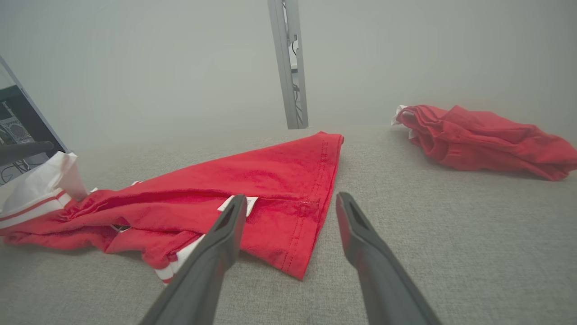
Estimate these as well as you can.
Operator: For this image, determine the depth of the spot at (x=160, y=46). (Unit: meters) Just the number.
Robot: 0.644
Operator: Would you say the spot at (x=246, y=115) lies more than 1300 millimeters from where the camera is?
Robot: No.
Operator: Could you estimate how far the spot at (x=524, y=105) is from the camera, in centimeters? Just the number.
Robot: 58.6
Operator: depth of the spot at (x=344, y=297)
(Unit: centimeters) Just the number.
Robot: 14.9
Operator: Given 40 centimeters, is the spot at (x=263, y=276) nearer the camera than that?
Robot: Yes.
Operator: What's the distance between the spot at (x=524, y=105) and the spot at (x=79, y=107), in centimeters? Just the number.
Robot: 144.5
